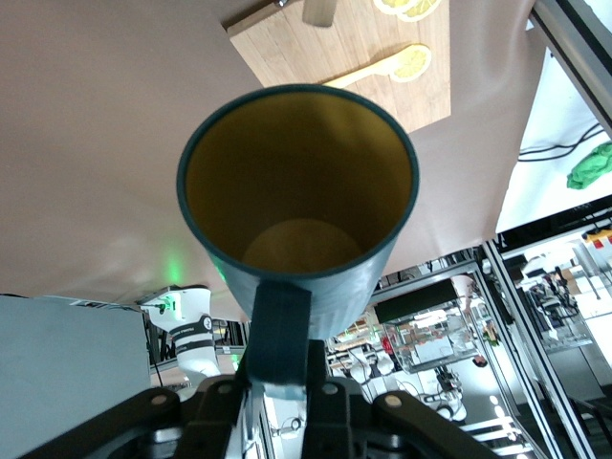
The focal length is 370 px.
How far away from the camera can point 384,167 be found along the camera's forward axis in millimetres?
155

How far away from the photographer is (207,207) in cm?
15.1

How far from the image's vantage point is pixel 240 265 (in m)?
0.112

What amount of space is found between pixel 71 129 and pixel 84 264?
44.8cm

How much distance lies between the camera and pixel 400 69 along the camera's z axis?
0.498 meters

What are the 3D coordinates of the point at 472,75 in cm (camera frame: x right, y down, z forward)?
(25.4, -24.5, 57.0)

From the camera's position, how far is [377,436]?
0.107 metres

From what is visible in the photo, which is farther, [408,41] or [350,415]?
[408,41]

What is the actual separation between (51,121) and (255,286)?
0.476 meters

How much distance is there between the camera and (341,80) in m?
0.490

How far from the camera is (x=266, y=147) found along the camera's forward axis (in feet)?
0.537

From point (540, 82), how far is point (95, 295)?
3.761ft

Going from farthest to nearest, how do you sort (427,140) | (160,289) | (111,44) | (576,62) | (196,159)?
(160,289)
(427,140)
(576,62)
(111,44)
(196,159)

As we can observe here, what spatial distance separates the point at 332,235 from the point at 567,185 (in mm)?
1251

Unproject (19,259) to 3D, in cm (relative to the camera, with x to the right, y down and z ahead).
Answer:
(-57.6, 5.2, 73.1)

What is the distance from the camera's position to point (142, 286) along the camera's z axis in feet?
3.403

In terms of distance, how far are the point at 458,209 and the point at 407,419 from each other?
1.116 metres

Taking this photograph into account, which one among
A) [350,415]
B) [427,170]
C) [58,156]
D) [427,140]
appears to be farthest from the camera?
[427,170]

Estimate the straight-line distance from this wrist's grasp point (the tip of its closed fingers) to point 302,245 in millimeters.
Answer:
70

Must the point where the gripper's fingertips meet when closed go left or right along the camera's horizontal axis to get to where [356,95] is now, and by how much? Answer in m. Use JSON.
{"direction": "right", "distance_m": 0.029}

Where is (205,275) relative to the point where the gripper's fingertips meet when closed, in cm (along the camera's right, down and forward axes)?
(-29.6, 6.3, 92.9)

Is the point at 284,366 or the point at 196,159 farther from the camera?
the point at 196,159

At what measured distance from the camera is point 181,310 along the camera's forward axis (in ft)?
3.615

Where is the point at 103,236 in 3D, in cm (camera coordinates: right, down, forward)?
(-40.9, 0.6, 73.5)

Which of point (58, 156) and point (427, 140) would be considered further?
point (427, 140)

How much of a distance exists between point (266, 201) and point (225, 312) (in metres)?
1.432

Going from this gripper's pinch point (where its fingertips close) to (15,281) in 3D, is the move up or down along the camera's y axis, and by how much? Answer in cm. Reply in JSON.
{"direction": "down", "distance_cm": 4.4}
